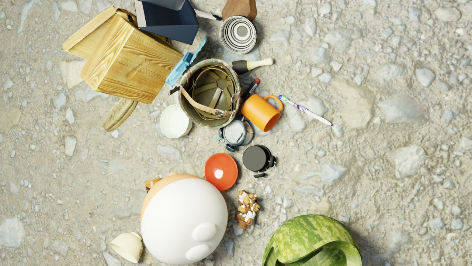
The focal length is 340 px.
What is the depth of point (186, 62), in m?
1.072
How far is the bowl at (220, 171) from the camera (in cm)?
110.3
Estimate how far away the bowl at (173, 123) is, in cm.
116.7
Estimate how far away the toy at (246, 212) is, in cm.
104.7
